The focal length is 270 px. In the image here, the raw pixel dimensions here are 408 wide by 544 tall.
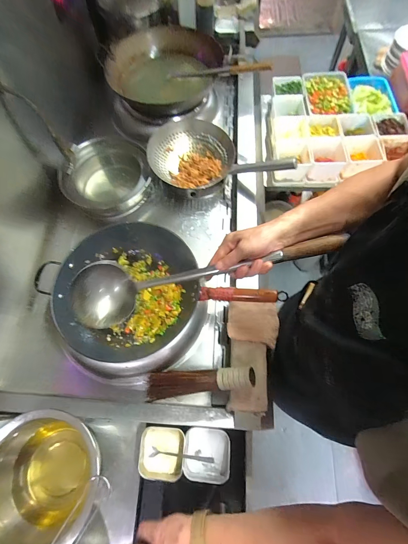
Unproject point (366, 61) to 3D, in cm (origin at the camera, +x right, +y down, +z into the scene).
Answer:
(73.9, -95.7, 123.2)

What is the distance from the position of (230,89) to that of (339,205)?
0.949m

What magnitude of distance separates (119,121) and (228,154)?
0.473 meters

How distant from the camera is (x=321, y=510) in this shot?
1.299 feet

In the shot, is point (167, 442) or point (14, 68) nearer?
point (167, 442)

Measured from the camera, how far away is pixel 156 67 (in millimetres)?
1040

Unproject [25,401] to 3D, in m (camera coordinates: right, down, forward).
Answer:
(-0.450, 0.326, 0.683)

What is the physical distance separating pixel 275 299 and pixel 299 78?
3.072 ft

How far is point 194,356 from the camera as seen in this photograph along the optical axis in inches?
37.90

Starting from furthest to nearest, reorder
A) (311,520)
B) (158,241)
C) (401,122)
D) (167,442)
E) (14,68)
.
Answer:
(14,68), (401,122), (158,241), (167,442), (311,520)

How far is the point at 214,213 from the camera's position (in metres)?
0.933

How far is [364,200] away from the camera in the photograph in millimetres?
454

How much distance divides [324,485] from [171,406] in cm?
115.0

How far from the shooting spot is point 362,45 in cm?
122.8

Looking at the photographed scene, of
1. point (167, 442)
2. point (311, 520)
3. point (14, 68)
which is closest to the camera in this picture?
point (311, 520)

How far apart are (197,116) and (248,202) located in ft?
1.348

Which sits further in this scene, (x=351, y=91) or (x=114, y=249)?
(x=351, y=91)

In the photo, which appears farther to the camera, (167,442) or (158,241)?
(158,241)

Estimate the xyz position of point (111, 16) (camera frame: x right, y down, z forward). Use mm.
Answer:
(-352, -973, 1029)

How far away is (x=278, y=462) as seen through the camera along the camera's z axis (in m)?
1.359

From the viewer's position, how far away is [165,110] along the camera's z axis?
95.2cm

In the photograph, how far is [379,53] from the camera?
122.1 centimetres

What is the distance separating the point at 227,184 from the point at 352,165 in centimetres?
41.1
